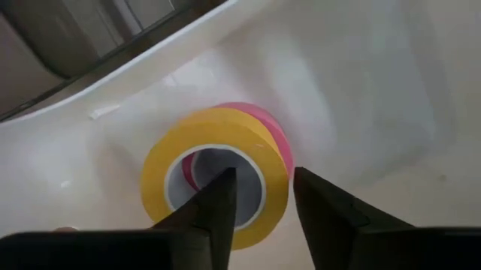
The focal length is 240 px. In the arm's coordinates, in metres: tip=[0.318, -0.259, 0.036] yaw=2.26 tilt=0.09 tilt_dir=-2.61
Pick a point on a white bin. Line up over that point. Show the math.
White bin: pixel (361, 90)
Where the gripper would land: (268, 176)
Error right in the image ≈ 0.055 m
Error up in the image ≈ 0.036 m
Image right, in the arm's axes = (cos(yaw), sin(yaw)) = (cos(2.26), sin(2.26)) = (-0.636, 0.772)
Image up, in the arm's axes = (-sin(yaw), cos(yaw)) = (-0.772, -0.636)
Move = error right * image right + error up * image up = 0.055 * (-0.636, 0.772) + 0.036 * (-0.772, -0.636) = (-0.063, 0.020) m
Target = tip + move = (0.318, -0.259) + (-0.063, 0.020) = (0.255, -0.239) m
Distance to move = sqrt((-0.063)^2 + 0.020^2) = 0.066 m
Lined up before moving (within 0.02 m)? 0.066 >= 0.02, so no
